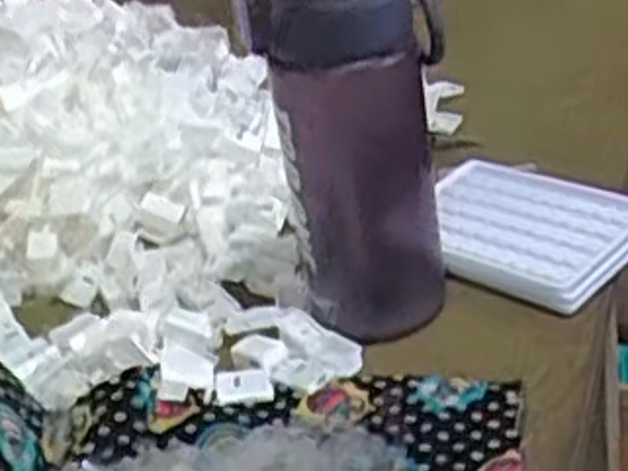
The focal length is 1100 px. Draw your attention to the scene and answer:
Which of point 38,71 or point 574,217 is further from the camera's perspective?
point 38,71

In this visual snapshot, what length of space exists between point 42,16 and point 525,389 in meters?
0.52

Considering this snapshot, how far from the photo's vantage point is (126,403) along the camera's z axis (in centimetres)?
52.7

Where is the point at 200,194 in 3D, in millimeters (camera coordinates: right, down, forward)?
(-69, -25, 677)

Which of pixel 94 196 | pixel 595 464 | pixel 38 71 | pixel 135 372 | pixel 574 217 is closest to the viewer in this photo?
pixel 135 372

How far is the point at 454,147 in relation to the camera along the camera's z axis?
0.74m

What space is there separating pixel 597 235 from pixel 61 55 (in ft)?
1.29

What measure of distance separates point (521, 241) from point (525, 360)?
0.08m

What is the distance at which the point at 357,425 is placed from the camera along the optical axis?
503 mm

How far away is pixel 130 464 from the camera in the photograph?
0.50 meters

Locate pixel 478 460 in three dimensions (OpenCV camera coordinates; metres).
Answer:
(0.070, 0.096, 0.468)

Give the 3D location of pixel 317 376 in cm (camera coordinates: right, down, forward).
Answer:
(0.2, 6.9, 53.9)

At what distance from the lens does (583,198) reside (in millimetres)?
614

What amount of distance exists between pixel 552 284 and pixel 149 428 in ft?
0.69

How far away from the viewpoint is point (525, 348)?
0.54 m

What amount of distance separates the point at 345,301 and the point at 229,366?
0.07 m

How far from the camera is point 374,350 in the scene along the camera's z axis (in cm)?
54.7

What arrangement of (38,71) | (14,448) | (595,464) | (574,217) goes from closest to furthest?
(14,448) < (574,217) < (38,71) < (595,464)

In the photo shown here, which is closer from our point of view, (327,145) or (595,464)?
(327,145)

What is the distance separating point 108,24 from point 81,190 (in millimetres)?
355

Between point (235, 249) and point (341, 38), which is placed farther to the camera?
point (235, 249)

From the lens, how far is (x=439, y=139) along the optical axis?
754mm

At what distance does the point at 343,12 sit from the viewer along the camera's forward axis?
1.632 feet
